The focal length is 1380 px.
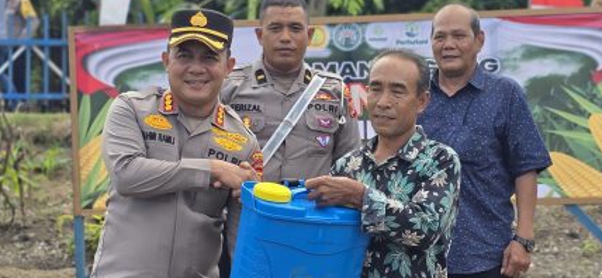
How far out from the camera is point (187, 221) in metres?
4.17

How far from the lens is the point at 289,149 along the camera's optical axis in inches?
189

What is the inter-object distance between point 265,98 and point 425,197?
3.77 ft

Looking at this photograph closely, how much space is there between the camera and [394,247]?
13.0ft

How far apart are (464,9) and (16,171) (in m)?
6.31

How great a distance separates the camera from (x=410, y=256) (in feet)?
13.0

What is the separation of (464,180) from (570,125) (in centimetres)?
266

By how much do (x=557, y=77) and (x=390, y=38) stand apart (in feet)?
2.99

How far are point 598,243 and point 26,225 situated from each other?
4353 mm

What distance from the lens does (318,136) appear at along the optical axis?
481cm

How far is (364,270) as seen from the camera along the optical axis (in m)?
3.99

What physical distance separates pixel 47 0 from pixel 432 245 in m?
15.3

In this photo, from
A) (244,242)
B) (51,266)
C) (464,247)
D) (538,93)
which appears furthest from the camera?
(51,266)

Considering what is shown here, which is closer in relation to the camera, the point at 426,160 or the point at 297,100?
the point at 426,160

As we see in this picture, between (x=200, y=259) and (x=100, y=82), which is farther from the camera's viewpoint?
(x=100, y=82)

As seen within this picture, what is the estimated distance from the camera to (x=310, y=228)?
3.68m

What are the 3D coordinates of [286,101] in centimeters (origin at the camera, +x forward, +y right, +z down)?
(489, -5, -13)

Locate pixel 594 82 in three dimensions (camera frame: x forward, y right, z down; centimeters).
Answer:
(725, 155, -30)

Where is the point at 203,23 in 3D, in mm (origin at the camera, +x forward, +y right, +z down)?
(4193, -295, -351)

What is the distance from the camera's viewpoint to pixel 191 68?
13.8 feet

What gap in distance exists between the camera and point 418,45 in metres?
7.15

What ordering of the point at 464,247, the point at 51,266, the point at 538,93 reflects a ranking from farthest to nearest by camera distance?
the point at 51,266 → the point at 538,93 → the point at 464,247
